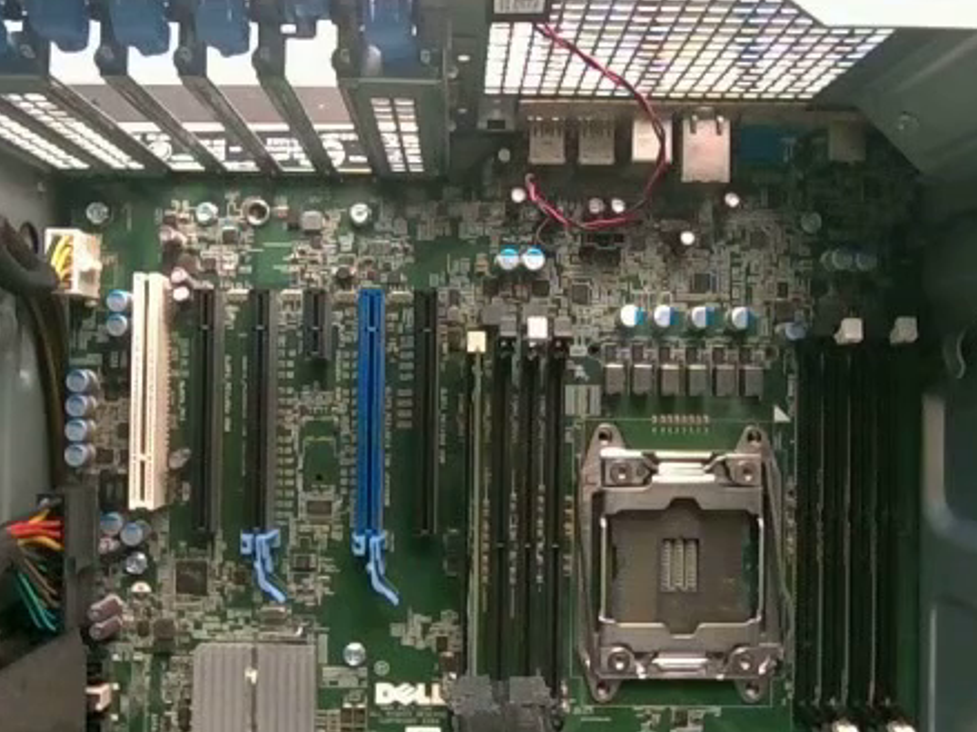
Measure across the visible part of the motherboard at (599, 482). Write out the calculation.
Real size ≈ 30.8 cm
Opposite edges: (99, 487), (914, 480)
Size in the image = sqrt((914 - 99)^2 + (487 - 480)^2) = 815 px
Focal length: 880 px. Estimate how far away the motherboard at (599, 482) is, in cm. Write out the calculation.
Distance = focal length * real size / size in the image = 880 * 30.8 / 815 = 33.3 cm
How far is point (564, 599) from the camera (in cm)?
32.9
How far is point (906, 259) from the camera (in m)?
0.333
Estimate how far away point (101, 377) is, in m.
0.332
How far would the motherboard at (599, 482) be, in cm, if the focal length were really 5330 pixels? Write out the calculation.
Distance = focal length * real size / size in the image = 5330 * 30.8 / 815 = 201.4 cm
